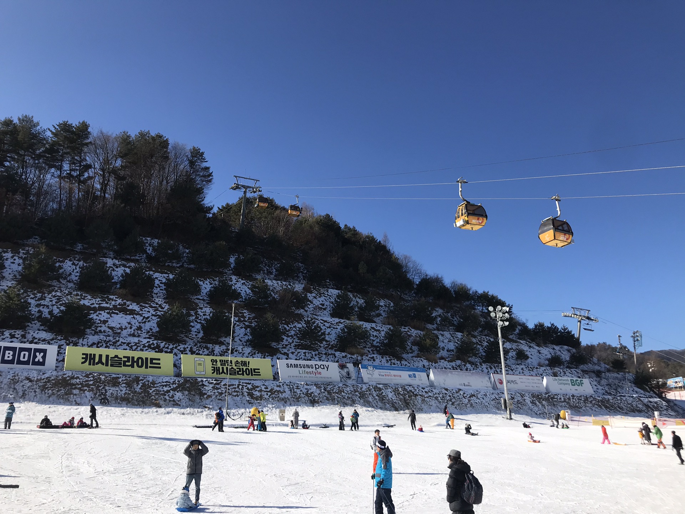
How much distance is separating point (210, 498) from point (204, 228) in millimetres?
44997

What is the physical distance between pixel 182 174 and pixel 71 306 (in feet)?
98.0

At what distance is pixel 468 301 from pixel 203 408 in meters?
44.9

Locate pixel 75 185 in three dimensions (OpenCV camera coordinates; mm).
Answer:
(-31659, -8492, 50594)

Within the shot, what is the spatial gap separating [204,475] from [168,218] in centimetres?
4594

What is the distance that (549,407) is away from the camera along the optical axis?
3791 cm

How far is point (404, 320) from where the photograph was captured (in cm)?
4953

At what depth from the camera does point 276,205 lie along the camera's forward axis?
71062mm

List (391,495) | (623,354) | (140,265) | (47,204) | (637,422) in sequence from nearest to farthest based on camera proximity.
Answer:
1. (391,495)
2. (637,422)
3. (140,265)
4. (47,204)
5. (623,354)

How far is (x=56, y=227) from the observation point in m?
40.4

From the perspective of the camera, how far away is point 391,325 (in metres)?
47.3

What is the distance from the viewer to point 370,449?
16.4 metres

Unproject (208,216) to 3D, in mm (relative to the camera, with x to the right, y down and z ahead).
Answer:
(-17788, -5410, 56438)

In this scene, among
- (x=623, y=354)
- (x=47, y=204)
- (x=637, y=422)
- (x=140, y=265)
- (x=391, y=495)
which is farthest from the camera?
(x=623, y=354)

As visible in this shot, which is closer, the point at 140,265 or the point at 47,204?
the point at 140,265

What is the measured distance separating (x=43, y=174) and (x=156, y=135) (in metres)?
13.5

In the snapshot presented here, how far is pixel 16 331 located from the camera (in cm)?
2923

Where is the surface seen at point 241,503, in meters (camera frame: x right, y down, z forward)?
(-2.00, 4.90, 8.47)

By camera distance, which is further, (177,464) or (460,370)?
(460,370)

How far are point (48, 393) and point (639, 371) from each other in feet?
188

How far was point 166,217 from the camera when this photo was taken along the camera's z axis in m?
51.8

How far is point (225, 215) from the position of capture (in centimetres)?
6556

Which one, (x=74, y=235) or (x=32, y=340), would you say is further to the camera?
(x=74, y=235)
